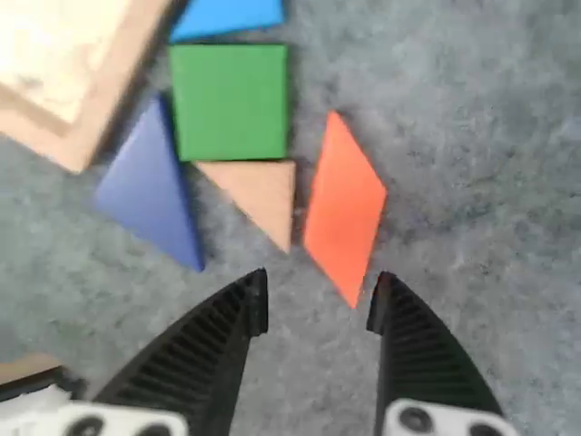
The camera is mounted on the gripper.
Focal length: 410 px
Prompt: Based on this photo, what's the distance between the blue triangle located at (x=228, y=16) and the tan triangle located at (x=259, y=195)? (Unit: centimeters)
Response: Approximately 6 cm

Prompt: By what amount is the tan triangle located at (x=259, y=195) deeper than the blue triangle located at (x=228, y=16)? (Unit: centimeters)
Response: Approximately 2 cm

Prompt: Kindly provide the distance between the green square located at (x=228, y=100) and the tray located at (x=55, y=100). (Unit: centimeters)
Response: Approximately 6 cm

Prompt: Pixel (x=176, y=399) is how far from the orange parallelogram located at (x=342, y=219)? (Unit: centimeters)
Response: Approximately 9 cm

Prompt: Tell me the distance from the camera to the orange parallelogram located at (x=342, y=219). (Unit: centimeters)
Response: Approximately 15 cm

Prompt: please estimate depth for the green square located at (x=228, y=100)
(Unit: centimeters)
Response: Approximately 13 cm

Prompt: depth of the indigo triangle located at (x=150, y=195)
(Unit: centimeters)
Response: Approximately 14 cm

